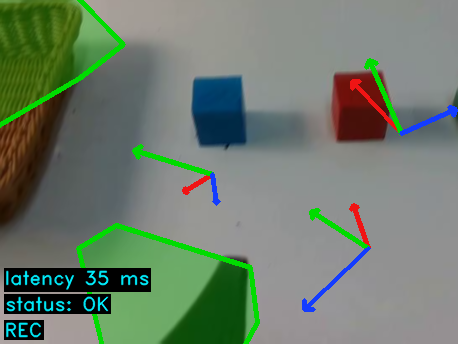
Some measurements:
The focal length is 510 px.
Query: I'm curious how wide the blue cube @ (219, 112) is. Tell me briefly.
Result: The blue cube @ (219, 112): about 1.9 inches.
